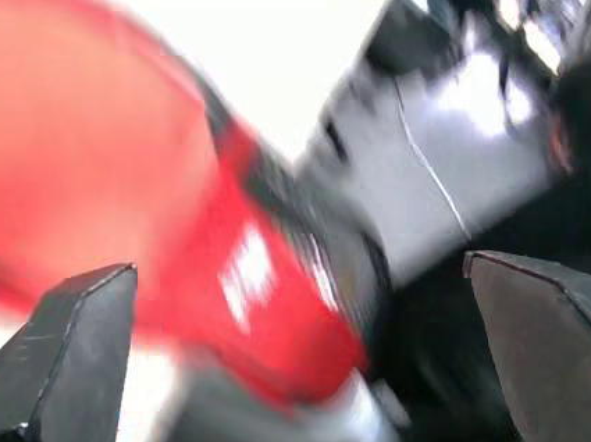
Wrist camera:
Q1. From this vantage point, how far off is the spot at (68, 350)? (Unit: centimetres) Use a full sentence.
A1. The estimated depth of the spot at (68, 350) from the camera is 6.8 cm.

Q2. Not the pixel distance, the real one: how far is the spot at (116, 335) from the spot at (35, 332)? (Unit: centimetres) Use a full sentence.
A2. The distance separating the spot at (116, 335) and the spot at (35, 332) is roughly 2.1 cm.

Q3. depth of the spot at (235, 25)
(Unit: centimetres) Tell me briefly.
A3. The spot at (235, 25) is at a depth of 37.0 cm.

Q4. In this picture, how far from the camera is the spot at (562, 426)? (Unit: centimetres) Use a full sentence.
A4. The spot at (562, 426) appears at a camera distance of 8.0 cm.

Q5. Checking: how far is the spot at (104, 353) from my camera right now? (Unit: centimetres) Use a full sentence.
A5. By my estimate, the spot at (104, 353) is 8.2 cm from the camera.

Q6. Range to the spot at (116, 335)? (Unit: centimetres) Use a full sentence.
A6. The estimated depth of the spot at (116, 335) from the camera is 9.0 cm.

